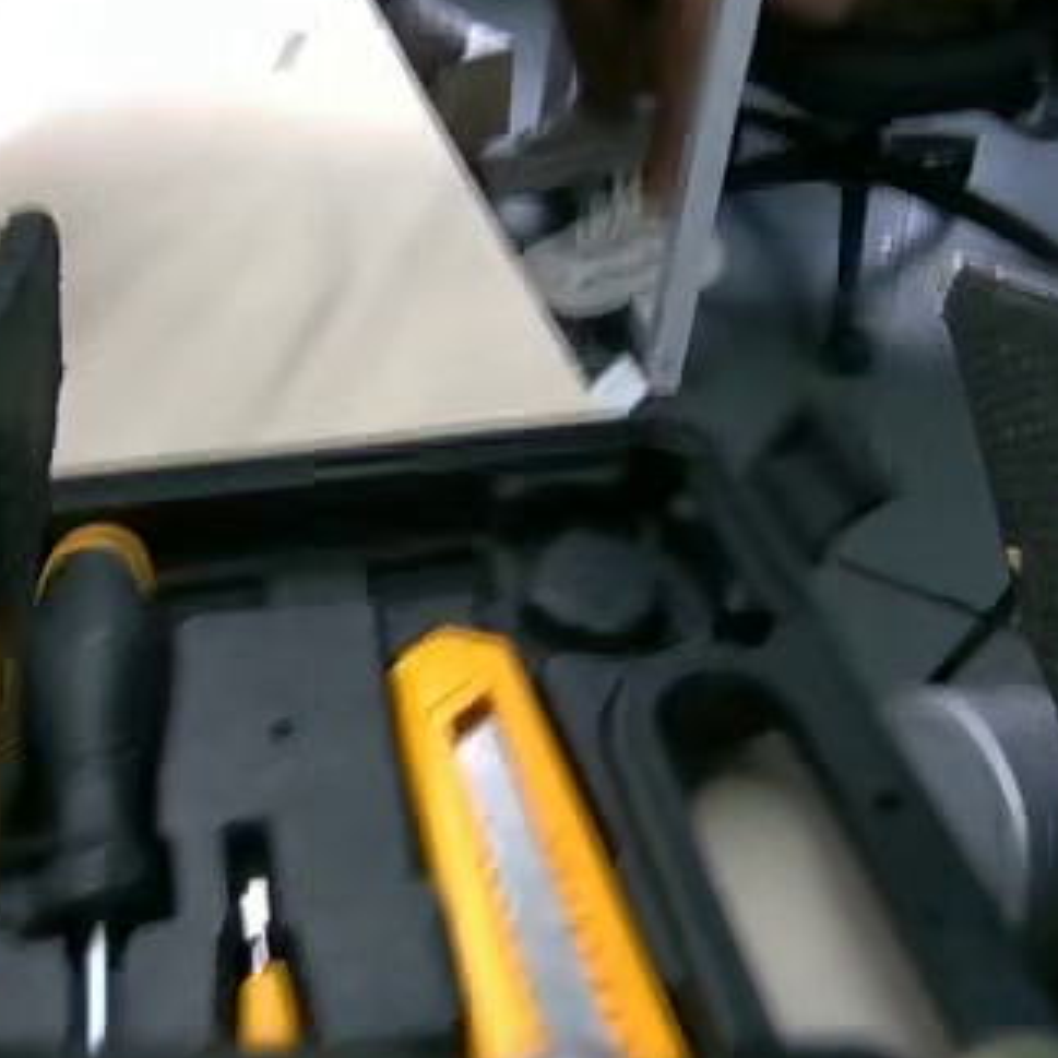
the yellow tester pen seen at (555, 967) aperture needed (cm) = 2.8
